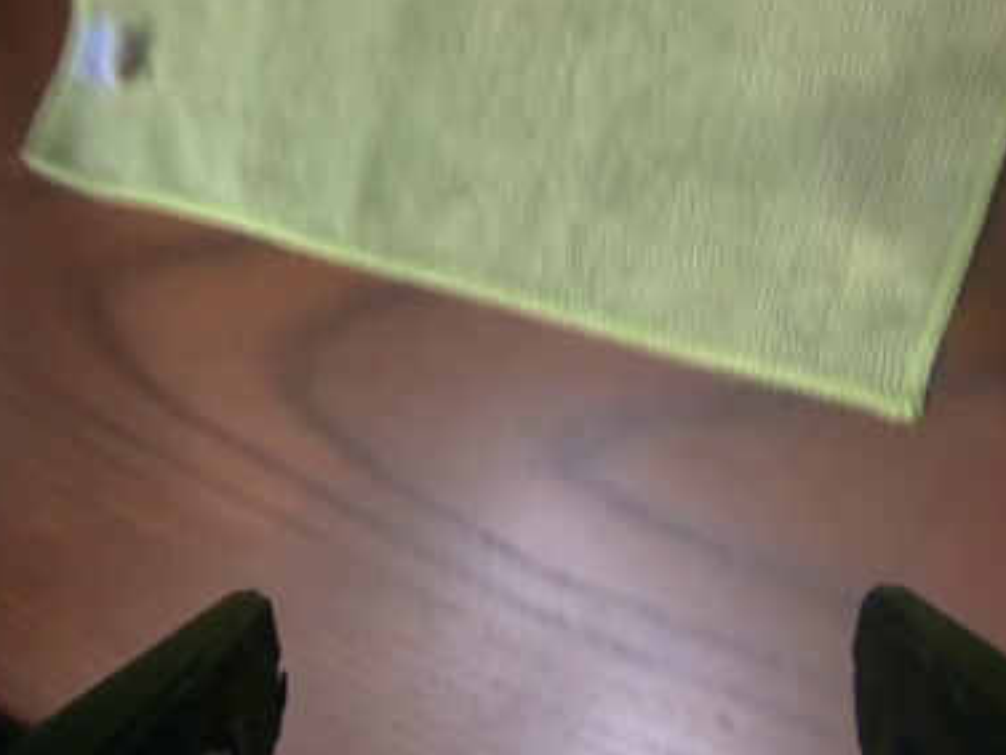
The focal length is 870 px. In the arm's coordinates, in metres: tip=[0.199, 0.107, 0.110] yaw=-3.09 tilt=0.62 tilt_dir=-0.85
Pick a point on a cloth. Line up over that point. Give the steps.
Cloth: at (607, 92)
Spot straight below the gripper: (765, 507)
Gap right in the image ≈ -0.040 m
Gap up in the image ≈ 0.104 m
Image right, in the arm's axes = (cos(yaw), sin(yaw)) = (cos(-3.09), sin(-3.09)) = (-0.999, -0.052)
Image up, in the arm's axes = (-sin(yaw), cos(yaw)) = (0.052, -0.999)
Move = gap right * image right + gap up * image up = -0.040 * (-0.999, -0.052) + 0.104 * (0.052, -0.999) = (0.045, -0.102) m
New position = tip + move = (0.199, 0.107) + (0.045, -0.102) = (0.244, 0.005) m
Distance to move = sqrt(0.045^2 + (-0.102)^2) = 0.111 m
Lined up before moving (within 0.02 m)? 0.111 >= 0.02, so no
